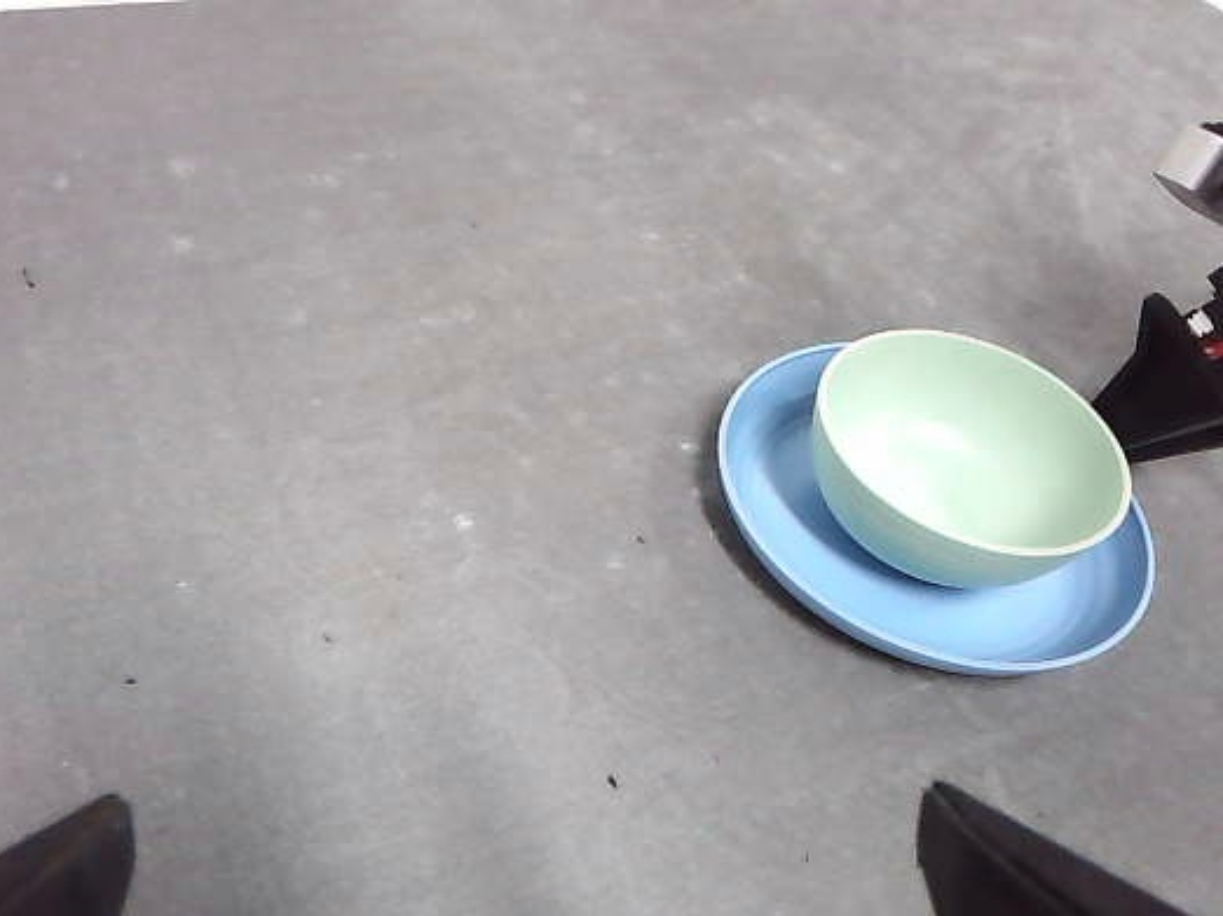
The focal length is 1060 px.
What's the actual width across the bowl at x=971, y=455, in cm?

That'd be about 13.2 cm.

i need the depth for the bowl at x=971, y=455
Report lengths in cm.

It's about 51.9 cm away.

